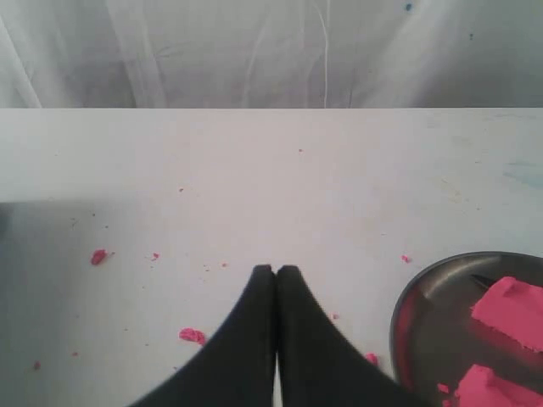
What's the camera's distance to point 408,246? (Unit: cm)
~47 cm
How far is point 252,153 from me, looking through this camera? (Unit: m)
~0.62 m
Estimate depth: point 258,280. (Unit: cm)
~11 cm
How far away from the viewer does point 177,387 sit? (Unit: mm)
~63 mm
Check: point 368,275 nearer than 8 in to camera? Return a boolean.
false
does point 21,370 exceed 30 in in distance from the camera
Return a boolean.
false
